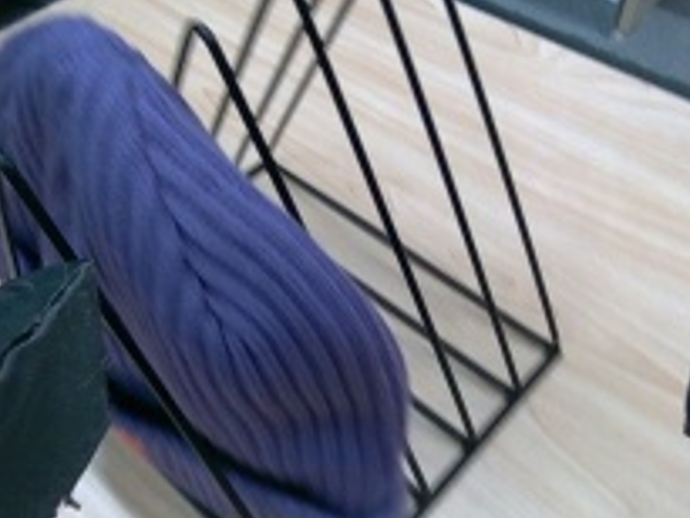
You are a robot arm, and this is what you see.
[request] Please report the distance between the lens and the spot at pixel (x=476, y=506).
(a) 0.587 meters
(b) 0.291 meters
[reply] b
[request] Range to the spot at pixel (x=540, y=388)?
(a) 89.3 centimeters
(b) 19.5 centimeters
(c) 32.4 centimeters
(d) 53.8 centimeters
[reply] c
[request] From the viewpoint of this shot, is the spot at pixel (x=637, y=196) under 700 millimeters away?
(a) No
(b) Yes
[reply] b
